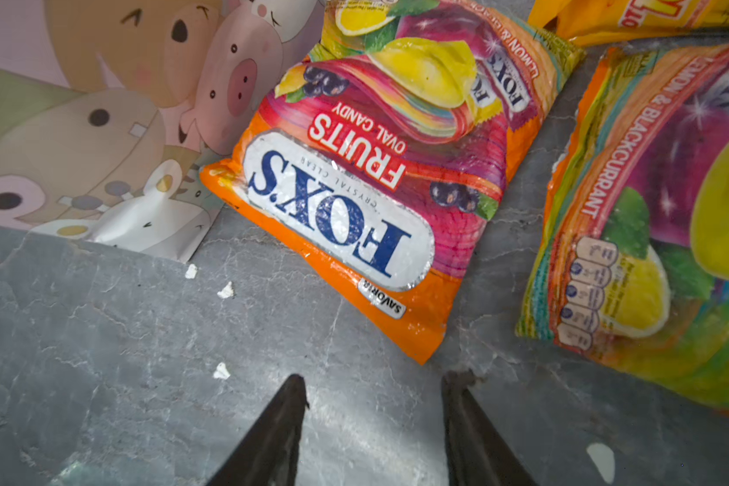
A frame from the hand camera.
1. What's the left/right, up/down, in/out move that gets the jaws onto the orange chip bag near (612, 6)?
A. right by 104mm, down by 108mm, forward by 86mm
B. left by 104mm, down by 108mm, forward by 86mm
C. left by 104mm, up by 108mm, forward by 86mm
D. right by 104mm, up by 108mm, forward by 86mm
D.
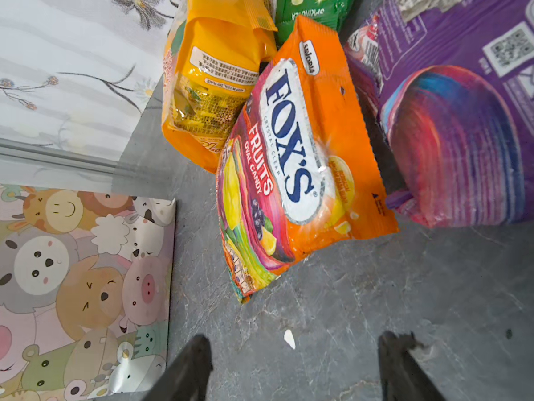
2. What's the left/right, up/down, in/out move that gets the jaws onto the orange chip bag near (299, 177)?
Right by 6mm, up by 20mm, forward by 75mm.
